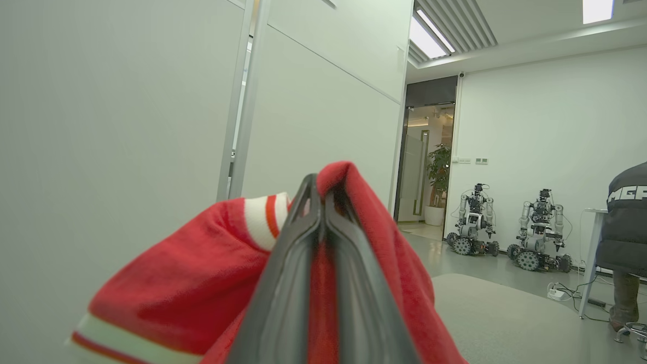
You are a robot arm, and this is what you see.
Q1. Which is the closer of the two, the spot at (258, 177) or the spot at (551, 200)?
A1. The spot at (258, 177)

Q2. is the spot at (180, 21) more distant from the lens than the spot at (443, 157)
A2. No

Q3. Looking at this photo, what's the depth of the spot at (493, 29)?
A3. 3.11 meters

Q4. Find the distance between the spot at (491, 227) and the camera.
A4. 3.69 meters

